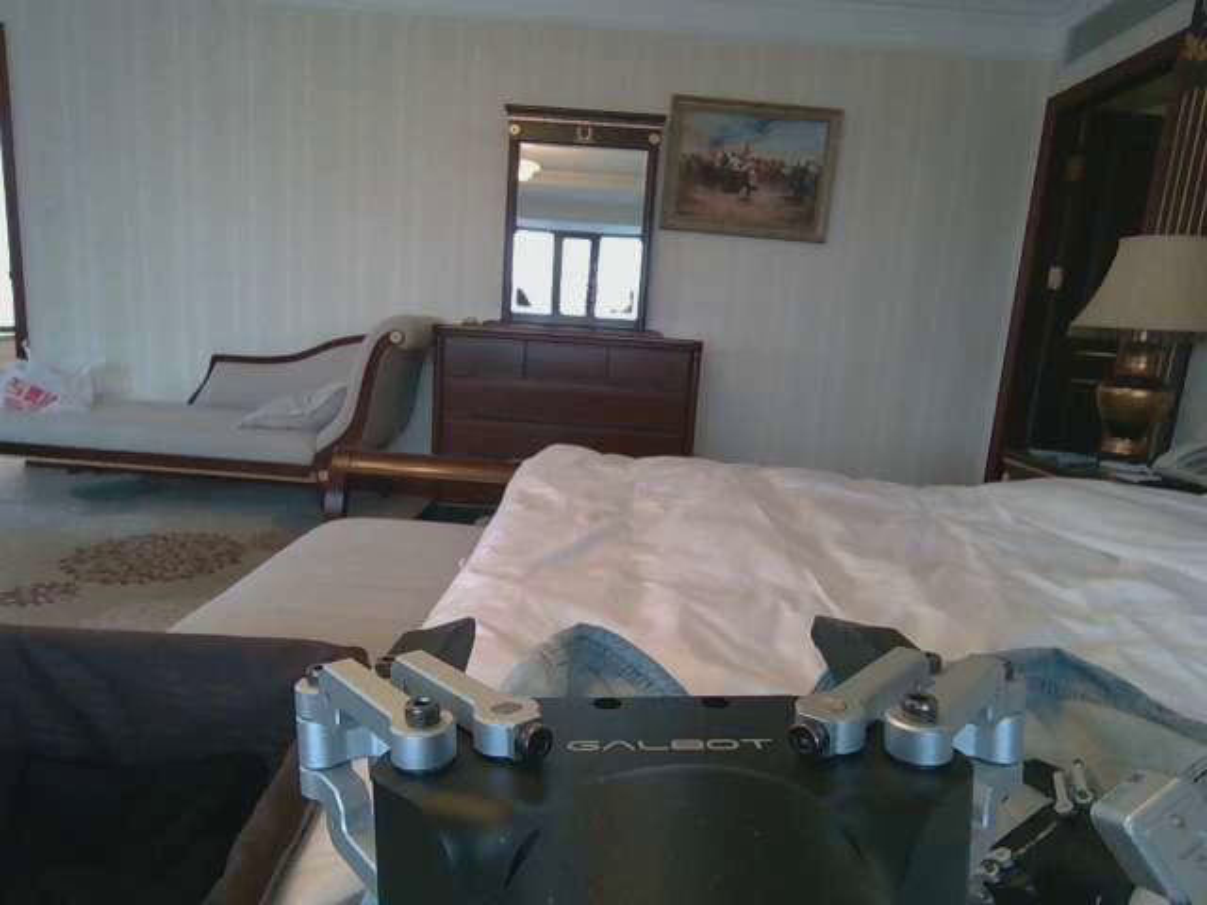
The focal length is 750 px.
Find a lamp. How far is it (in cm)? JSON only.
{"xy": [1151, 300], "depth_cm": 228.3}
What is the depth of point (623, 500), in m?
1.38
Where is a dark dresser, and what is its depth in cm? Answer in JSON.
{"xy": [521, 387], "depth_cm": 324.0}
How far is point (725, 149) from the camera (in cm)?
351.8
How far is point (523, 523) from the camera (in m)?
1.13
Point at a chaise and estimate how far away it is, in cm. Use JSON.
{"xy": [181, 438], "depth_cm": 300.5}
